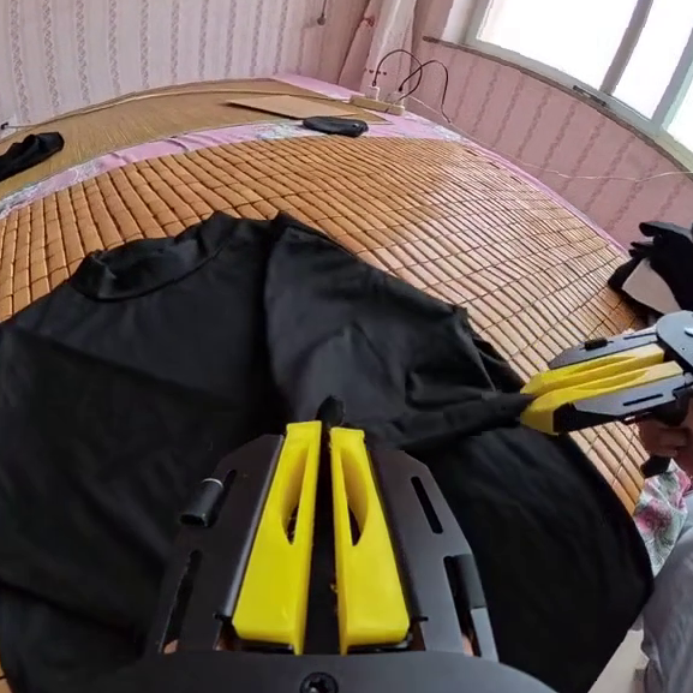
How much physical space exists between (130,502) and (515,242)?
0.680m

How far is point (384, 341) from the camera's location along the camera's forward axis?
1.072 ft

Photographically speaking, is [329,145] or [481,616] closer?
[481,616]

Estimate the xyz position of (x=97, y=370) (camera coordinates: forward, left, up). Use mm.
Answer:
(245, 213, -10)

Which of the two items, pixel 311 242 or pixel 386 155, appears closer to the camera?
pixel 311 242

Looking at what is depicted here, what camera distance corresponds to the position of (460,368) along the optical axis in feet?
1.033

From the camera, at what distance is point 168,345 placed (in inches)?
10.95

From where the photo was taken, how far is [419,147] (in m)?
0.884

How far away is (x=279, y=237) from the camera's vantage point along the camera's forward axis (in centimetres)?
40.3

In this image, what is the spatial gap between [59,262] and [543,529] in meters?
0.596

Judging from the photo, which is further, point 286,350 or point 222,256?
point 222,256

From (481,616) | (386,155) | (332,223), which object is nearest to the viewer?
(481,616)

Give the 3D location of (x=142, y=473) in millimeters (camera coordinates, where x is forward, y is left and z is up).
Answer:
(197, 144, -83)

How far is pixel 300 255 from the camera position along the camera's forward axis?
1.298ft

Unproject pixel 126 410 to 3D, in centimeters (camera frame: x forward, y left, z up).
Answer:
(22.8, 17.2, -4.2)

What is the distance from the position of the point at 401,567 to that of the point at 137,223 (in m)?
0.500

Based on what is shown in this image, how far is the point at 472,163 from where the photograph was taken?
2.963 feet

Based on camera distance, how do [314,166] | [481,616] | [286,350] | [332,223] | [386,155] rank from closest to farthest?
[481,616] → [286,350] → [332,223] → [314,166] → [386,155]

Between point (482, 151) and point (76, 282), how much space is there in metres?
1.236

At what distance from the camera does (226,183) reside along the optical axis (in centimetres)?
51.3

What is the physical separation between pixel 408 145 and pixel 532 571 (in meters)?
0.988

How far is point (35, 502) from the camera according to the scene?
6.26 inches

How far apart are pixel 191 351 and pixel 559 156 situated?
181.3 centimetres
